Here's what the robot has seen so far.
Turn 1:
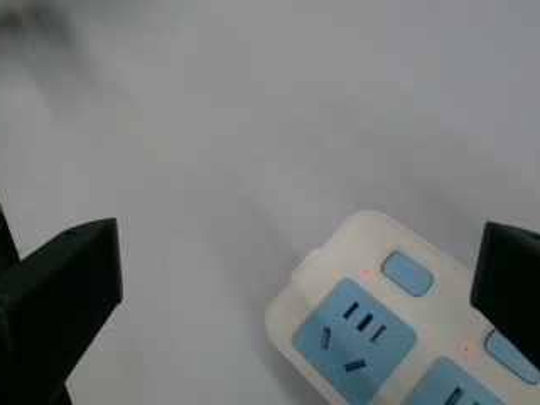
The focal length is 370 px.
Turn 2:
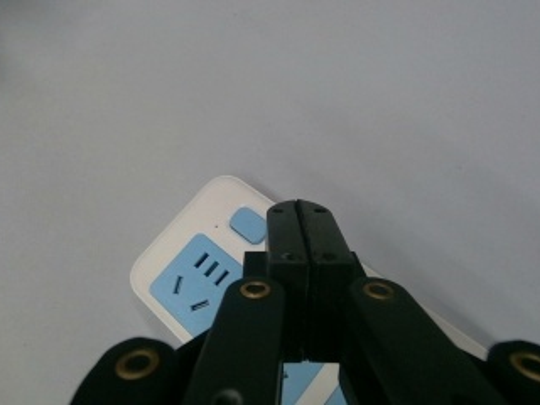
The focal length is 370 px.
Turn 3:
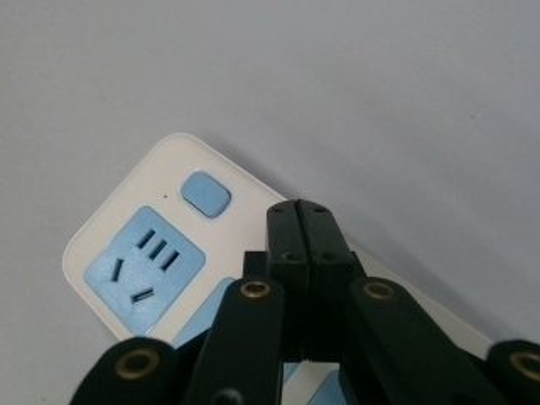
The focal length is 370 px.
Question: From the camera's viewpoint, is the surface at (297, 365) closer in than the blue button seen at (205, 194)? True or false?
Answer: True.

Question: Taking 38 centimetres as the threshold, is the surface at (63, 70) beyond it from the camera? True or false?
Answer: False.

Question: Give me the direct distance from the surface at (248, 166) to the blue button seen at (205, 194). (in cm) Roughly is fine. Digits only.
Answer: 4

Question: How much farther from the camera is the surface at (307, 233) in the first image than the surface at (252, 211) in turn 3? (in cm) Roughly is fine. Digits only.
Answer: 7

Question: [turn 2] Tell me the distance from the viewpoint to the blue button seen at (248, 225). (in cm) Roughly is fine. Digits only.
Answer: 16

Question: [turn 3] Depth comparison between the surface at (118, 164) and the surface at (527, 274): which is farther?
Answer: surface at (118, 164)

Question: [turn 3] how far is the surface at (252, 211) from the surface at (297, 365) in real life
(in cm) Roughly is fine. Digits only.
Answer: 5

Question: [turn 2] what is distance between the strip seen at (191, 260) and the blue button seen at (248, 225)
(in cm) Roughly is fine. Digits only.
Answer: 3

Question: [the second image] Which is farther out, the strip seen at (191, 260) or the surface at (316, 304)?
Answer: strip seen at (191, 260)

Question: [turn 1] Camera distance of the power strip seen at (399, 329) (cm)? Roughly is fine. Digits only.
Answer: 14

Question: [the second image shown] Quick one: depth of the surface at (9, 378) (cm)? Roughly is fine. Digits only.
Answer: 18

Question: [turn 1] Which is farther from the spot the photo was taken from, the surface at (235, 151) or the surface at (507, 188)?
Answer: surface at (235, 151)

